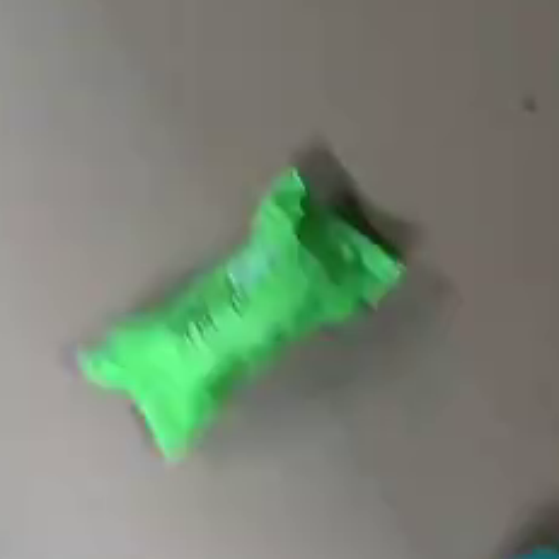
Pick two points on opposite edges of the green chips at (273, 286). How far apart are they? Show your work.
Physical size ≈ 12.4 cm
Edges: (135, 412), (358, 211)
Size in the image = √((358 − 135)² + (412 − 211)²) = 300 px
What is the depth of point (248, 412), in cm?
40.5
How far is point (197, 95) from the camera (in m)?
0.387
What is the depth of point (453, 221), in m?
0.385
